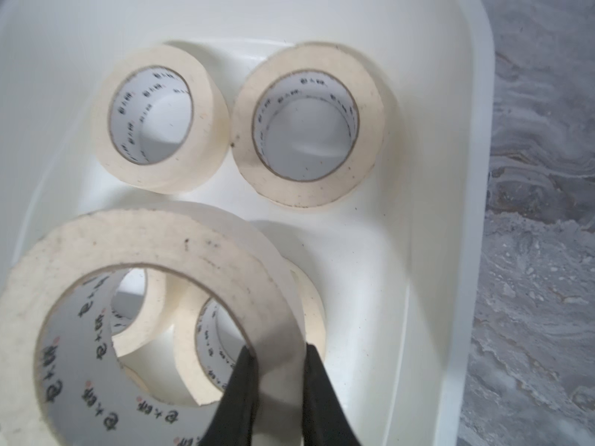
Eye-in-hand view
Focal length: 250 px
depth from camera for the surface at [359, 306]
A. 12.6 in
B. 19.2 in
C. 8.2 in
C
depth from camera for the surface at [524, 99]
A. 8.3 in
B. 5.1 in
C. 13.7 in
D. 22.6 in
A
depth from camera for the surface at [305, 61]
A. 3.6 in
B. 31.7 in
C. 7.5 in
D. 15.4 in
C
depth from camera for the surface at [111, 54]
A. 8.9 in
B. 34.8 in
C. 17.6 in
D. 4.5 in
A
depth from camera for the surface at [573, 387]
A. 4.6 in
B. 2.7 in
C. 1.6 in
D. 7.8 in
D
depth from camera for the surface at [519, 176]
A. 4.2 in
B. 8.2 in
B
